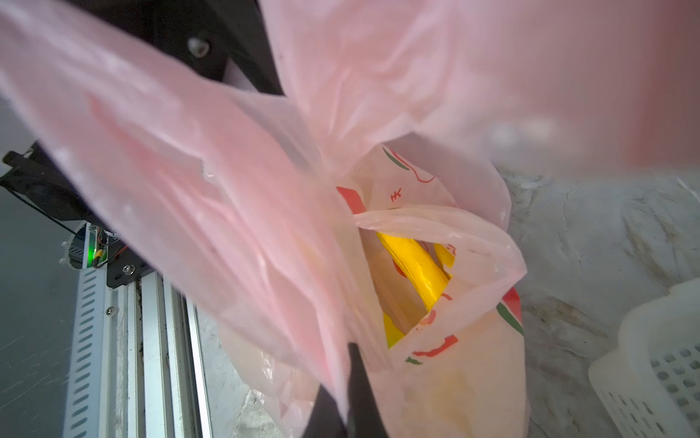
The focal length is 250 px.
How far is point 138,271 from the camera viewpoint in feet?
1.11

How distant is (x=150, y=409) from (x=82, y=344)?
0.436 ft

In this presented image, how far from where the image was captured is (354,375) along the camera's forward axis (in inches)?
2.97

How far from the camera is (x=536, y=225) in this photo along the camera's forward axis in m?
0.31

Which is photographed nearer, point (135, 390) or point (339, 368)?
point (339, 368)

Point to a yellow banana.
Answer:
[413, 265]

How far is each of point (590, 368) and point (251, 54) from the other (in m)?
0.35

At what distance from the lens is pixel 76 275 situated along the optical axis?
0.35 metres

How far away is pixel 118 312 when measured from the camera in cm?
32.0

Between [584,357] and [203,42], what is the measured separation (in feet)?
1.23

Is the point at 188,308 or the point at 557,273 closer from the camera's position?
the point at 557,273

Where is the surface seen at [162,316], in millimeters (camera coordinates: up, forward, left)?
(-119, 316, 236)

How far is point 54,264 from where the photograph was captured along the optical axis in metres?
0.37

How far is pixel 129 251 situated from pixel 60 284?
0.11m

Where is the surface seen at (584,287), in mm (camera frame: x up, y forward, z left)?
(-72, 270, -265)

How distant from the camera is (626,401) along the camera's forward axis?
186 mm

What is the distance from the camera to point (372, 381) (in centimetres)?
9.3

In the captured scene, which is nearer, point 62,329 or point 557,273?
point 557,273
